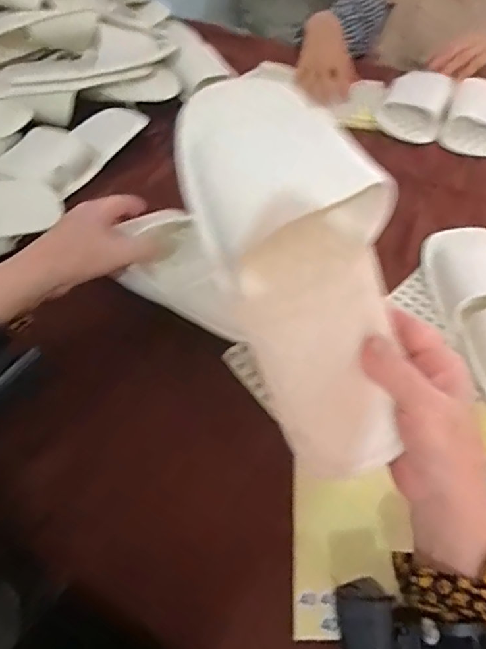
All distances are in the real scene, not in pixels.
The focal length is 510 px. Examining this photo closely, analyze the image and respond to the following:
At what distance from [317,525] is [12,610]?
1.285ft

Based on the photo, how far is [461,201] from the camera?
655mm

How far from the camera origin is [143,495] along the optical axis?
628mm

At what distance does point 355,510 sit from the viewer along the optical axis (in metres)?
0.396

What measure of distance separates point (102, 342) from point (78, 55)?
1.847 ft

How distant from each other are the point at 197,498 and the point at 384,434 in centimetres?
37.8

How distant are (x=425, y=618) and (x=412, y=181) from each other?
0.549 meters

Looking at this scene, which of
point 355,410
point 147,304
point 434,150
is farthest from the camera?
point 434,150

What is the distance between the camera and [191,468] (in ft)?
2.079

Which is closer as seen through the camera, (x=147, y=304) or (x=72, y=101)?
(x=147, y=304)

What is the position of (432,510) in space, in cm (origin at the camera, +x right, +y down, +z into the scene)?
(11.1, 10.7, 29.6)

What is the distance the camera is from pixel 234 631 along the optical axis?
2.085 feet

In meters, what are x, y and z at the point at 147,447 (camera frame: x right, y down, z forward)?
(-0.105, 0.138, 0.617)

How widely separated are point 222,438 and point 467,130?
1.947ft

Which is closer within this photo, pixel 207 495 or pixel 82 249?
pixel 82 249

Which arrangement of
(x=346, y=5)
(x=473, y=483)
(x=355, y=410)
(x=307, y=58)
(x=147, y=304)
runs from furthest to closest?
(x=346, y=5) > (x=307, y=58) > (x=147, y=304) > (x=355, y=410) > (x=473, y=483)

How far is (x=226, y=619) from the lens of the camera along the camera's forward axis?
63.9 cm

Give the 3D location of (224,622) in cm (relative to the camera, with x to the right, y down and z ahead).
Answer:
(-1.7, 34.5, 63.9)

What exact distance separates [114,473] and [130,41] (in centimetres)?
62.0

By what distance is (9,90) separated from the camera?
767mm

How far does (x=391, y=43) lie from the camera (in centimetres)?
103.0

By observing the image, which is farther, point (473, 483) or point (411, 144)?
point (411, 144)

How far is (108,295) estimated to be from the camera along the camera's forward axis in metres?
0.510
